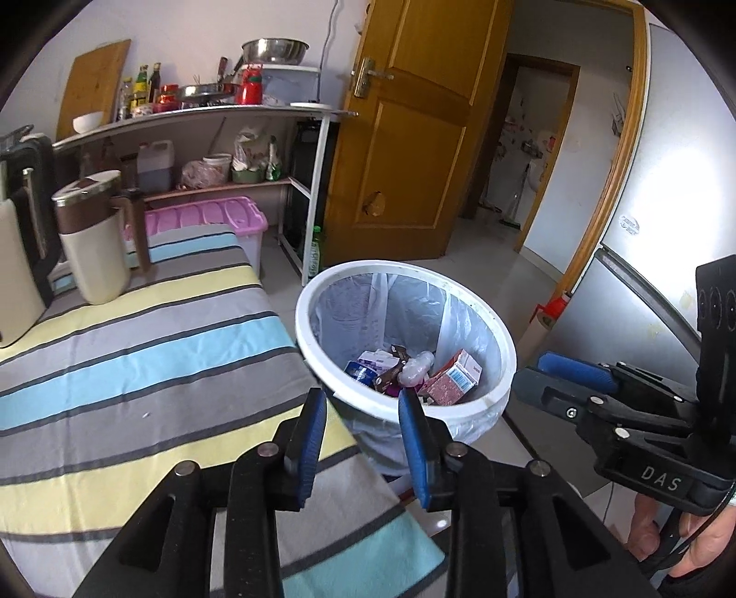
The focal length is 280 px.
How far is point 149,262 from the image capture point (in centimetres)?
24.0

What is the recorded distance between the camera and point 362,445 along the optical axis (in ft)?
0.774

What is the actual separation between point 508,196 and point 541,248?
1292mm

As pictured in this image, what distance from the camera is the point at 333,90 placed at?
1029 mm

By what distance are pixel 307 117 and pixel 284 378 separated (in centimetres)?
130.6

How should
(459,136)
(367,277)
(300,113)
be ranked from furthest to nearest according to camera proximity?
(459,136)
(300,113)
(367,277)

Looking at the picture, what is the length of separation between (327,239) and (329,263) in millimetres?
130

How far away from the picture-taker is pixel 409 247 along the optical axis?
151.3cm

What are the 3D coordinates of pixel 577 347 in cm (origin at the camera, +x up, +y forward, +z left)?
(-6.8, 59.0, -56.3)

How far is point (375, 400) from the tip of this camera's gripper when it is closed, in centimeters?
8.0

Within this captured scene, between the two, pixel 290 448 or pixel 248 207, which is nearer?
pixel 290 448

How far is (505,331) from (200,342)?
12.83 inches

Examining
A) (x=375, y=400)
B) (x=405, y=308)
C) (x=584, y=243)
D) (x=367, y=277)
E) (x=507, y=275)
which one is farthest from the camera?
(x=507, y=275)

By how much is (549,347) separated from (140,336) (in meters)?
0.874

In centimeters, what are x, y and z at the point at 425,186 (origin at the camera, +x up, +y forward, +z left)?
(68.4, 129.4, -30.8)

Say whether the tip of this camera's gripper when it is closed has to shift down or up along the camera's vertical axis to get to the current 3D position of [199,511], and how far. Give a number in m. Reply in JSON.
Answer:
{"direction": "down", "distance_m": 0.017}

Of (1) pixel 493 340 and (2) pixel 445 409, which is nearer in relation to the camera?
(2) pixel 445 409

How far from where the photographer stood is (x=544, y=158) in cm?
260.1

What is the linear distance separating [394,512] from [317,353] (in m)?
0.139

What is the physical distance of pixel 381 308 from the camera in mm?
409

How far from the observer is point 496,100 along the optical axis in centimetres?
190.2

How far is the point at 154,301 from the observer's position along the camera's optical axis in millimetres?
242

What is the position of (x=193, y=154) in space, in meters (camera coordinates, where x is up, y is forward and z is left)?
(0.731, 0.911, 0.748)

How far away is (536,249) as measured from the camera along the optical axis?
7.065ft

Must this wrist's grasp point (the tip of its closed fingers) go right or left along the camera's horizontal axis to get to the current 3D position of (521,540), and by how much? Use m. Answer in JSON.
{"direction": "right", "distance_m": 0.041}

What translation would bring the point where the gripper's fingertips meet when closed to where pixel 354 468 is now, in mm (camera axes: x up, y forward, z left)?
(-62, 39, 7)

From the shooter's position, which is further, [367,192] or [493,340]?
[367,192]
